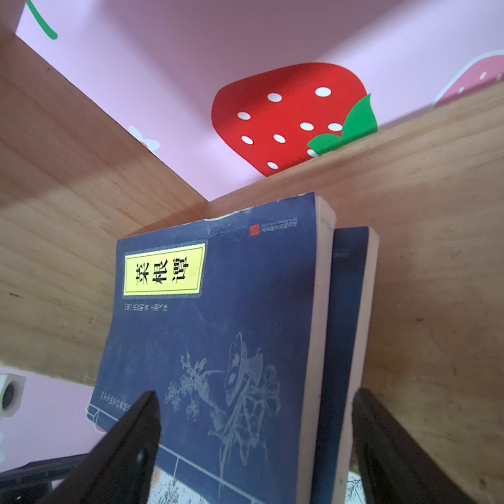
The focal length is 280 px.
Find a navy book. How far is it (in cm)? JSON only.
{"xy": [354, 263], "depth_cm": 12.6}
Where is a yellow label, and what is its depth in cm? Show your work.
Position in the image: (161, 271)
Opposite edges: (163, 250), (165, 294)
Size in pixels = √((165 − 163)² + (294 − 250)²) = 44 px
Actual size ≈ 2.8 cm
Depth = focal length × actual size ÷ size in pixels = 280 × 2.8 ÷ 44 = 17.8 cm
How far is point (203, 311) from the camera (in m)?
0.156
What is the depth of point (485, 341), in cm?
11.5
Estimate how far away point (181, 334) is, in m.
0.162
